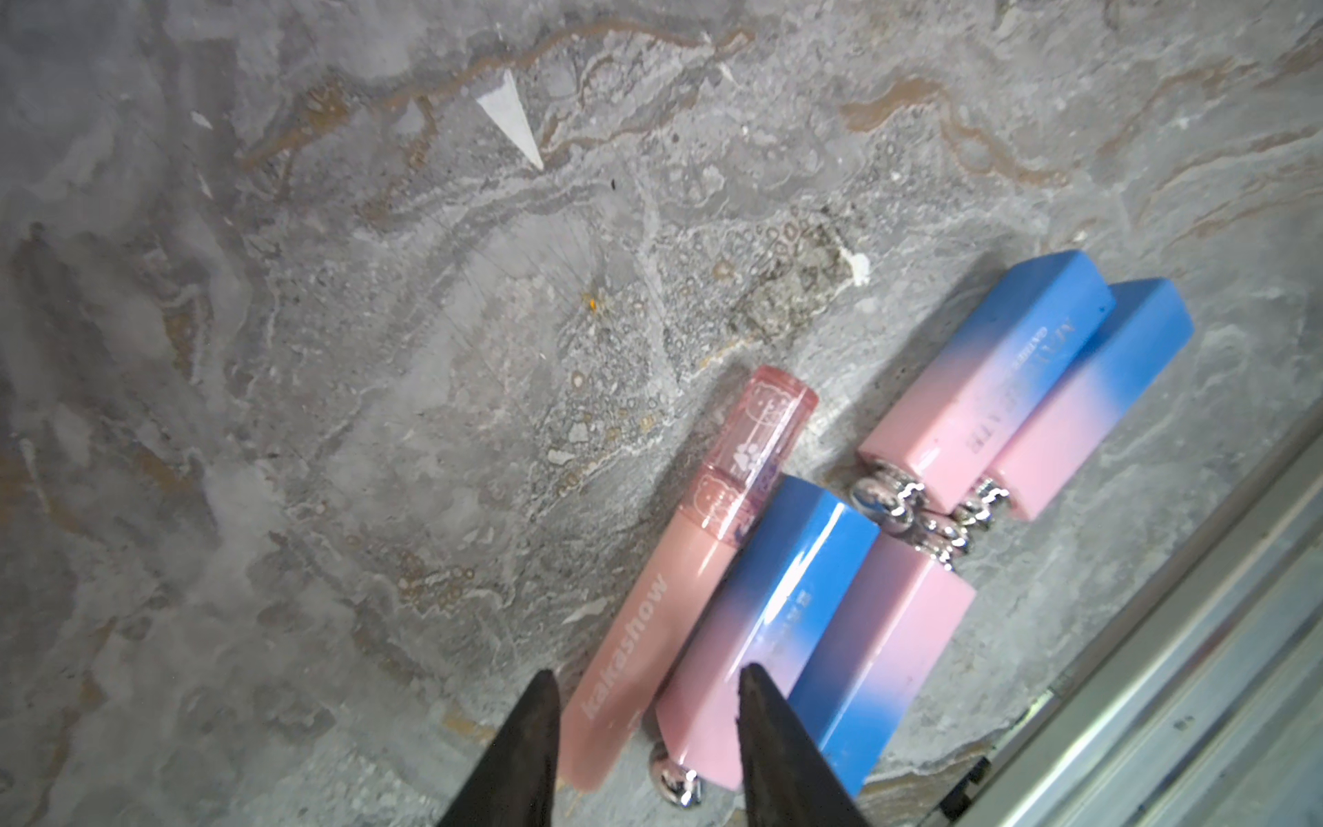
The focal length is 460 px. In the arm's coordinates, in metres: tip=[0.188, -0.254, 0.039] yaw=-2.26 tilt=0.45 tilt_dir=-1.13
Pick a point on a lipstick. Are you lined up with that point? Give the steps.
Lipstick: at (727, 492)
Where the gripper would land: (640, 656)
Error right in the image ≈ 0.021 m
Error up in the image ≈ 0.034 m
Image right, in the arm's axes = (cos(yaw), sin(yaw)) = (cos(-2.26), sin(-2.26)) = (-0.636, -0.772)
Image up, in the arm's axes = (-sin(yaw), cos(yaw)) = (0.772, -0.636)
Move = error right · image right + error up · image up = 0.021 · (-0.636, -0.772) + 0.034 · (0.772, -0.636) = (0.013, -0.038) m
New position = tip + move = (0.188, -0.254) + (0.013, -0.038) = (0.201, -0.292) m
Distance to move = √(0.013² + (-0.038)²) = 0.040 m
Lined up (within 0.02 m)? 0.040 ≥ 0.02, so no
